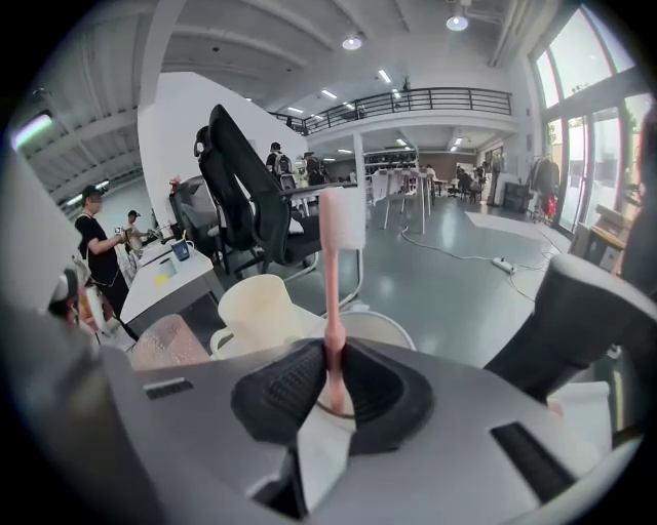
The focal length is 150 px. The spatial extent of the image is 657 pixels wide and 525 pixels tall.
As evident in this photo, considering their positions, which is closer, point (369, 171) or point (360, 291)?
point (360, 291)

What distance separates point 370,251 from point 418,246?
50.7 centimetres

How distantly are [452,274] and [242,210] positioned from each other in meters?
1.551

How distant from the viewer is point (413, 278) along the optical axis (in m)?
1.032

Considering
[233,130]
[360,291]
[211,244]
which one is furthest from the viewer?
[211,244]

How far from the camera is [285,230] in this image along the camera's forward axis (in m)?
0.545

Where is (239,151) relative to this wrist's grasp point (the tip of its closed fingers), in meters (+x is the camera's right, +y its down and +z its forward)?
(-0.306, -0.415, 0.290)

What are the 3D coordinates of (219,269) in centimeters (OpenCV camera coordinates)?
(-131.0, 8.8, 151.1)

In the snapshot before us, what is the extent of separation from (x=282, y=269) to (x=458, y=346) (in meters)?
1.356

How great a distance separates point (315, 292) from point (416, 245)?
1122mm

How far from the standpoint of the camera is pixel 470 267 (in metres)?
1.033

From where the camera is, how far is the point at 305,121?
191.55 inches

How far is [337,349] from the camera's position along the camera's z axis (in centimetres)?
9.5

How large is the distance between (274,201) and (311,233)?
0.239 metres

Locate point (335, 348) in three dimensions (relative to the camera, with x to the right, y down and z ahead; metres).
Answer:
(0.000, 0.058, 0.095)

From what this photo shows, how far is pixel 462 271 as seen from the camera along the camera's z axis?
1010 mm

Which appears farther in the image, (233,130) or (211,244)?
(211,244)

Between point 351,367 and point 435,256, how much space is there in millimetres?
1454

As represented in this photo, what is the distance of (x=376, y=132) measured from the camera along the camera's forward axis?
167.31 inches

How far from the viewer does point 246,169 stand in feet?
1.614

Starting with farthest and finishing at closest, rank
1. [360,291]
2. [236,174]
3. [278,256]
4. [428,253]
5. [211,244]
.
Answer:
[211,244] > [428,253] > [360,291] > [236,174] > [278,256]

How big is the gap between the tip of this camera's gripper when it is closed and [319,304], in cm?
83.8

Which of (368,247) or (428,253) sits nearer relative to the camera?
(428,253)

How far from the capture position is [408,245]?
149.3 cm

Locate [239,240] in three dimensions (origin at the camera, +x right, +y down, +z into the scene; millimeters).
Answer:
(-645, -142, 947)

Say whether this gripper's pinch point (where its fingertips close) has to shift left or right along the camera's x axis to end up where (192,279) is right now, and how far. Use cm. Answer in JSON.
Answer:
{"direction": "left", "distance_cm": 52.9}

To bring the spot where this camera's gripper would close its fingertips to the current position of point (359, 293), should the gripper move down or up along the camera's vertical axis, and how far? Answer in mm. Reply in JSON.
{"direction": "down", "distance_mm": 154}
